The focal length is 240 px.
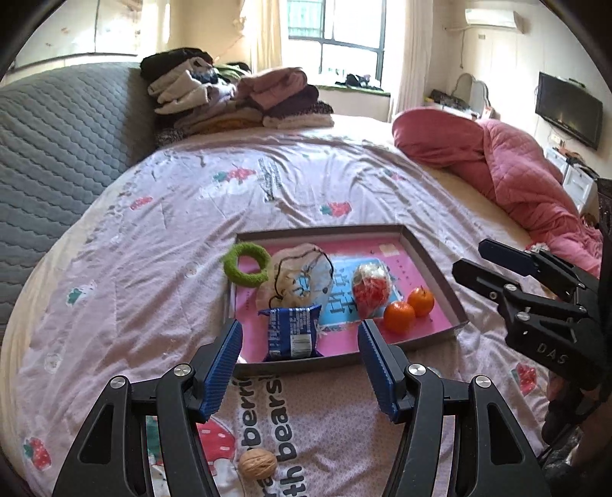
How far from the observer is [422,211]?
1.634 feet

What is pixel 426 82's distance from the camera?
2.12 metres

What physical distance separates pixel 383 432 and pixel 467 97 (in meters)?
3.77

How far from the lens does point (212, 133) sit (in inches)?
40.84

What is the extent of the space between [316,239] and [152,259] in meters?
0.29

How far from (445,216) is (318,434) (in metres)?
0.53

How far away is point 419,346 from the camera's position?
0.25 m

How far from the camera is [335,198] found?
1.716ft

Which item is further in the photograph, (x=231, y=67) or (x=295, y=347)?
(x=231, y=67)

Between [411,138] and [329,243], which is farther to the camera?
[411,138]

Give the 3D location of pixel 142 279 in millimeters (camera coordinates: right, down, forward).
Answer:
(-259, 28, 321)

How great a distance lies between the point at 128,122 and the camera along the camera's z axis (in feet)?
2.37

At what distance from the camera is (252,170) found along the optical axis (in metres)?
0.61

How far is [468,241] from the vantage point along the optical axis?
420 mm

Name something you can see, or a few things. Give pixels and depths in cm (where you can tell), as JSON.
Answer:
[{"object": "green ring", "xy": [247, 264]}, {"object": "blue snack packet", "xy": [293, 333], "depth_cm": 23.8}, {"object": "black cord", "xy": [273, 271]}, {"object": "walnut", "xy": [257, 463], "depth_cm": 14.8}, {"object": "pink quilt", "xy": [509, 168]}, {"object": "shallow pink-lined tray", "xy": [428, 264], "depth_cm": 34.3}]

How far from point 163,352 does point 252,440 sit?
6.06 inches

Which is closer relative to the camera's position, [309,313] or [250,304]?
[309,313]

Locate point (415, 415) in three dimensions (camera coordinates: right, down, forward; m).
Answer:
(0.034, 0.046, 0.054)
